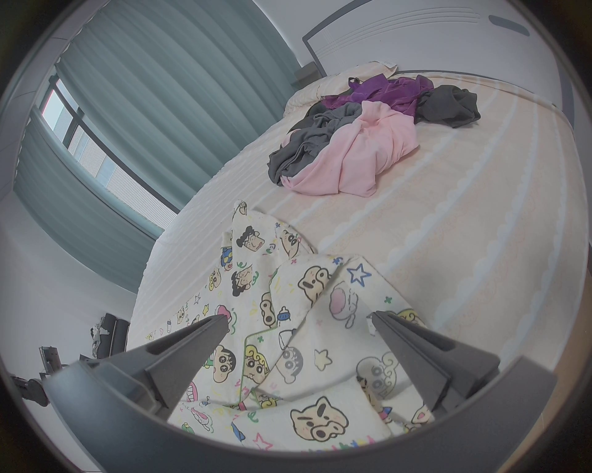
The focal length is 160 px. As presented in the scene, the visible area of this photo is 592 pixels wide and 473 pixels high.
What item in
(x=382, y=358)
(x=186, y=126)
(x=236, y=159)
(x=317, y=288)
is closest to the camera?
(x=382, y=358)

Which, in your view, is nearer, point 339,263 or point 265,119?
point 339,263

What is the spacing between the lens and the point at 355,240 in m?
0.196

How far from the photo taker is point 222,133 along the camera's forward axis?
1.195 meters

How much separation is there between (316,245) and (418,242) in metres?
0.130

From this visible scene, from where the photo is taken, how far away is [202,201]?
781 mm

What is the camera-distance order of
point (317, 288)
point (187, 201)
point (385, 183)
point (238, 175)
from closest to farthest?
point (317, 288), point (385, 183), point (238, 175), point (187, 201)

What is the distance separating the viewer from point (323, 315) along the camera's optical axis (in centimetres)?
16.2

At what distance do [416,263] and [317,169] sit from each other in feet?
0.651

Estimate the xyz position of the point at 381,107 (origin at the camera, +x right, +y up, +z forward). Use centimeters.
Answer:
(16.4, 24.3, 22.6)

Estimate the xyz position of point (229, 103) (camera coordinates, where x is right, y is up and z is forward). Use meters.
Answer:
(-0.573, 1.158, 1.067)

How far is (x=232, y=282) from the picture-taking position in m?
0.263

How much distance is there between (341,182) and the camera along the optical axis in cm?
24.3

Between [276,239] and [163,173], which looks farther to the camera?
[163,173]

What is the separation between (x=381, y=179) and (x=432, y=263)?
0.498ft

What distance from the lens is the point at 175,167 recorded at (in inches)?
46.72

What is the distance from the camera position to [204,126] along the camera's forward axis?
109.8 cm

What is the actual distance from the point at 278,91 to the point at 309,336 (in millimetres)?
1792

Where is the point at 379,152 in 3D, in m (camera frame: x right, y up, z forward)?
(0.124, 0.122, 0.200)

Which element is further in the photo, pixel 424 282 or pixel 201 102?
pixel 201 102

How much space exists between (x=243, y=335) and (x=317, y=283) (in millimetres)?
134

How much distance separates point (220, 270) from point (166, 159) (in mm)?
1519

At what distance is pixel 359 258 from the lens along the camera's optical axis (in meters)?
0.175
